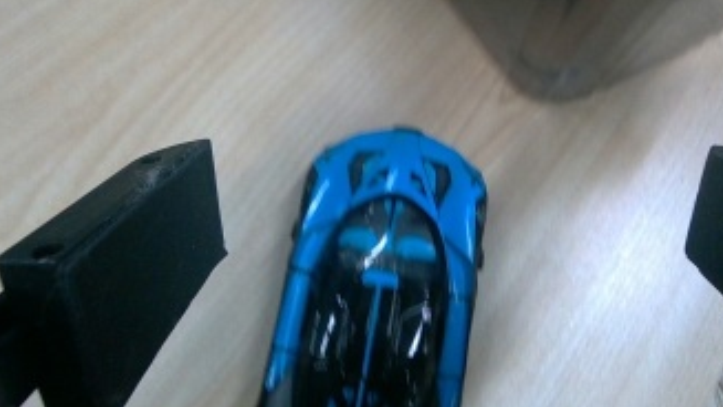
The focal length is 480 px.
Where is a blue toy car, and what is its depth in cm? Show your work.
Position in the image: (388, 255)
Endpoints: (289, 261), (475, 289)
Size in pixels = √((475 - 289)² + (289 - 261)²) = 188 px
Actual size ≈ 6.4 cm
Distance = focal length × actual size / size in pixels = 480 × 6.4 / 188 = 16.3 cm
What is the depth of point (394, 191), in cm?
17.4
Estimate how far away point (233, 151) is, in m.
0.20
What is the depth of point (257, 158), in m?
0.20
